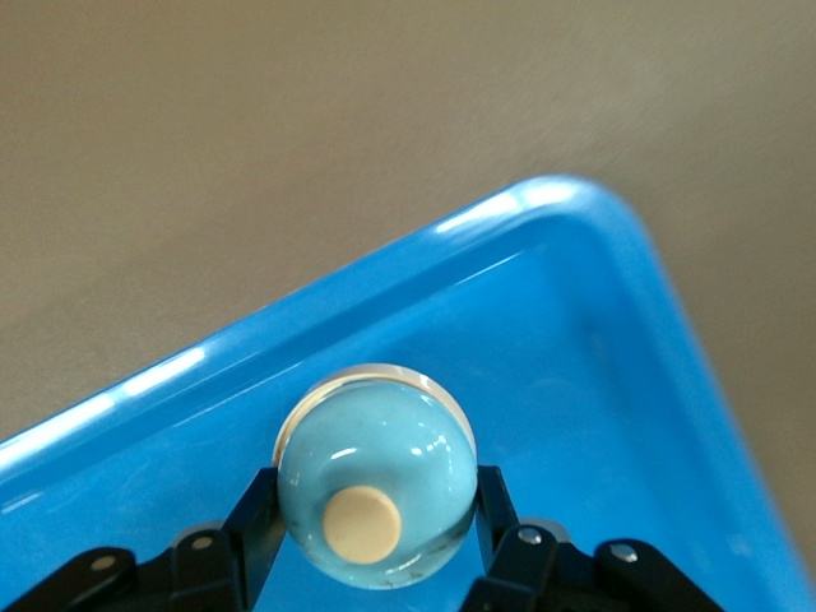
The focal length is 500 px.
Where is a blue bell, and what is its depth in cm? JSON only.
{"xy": [375, 491], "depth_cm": 12.5}
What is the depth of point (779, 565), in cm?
18.2
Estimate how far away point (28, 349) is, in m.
0.202
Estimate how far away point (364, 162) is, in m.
0.204
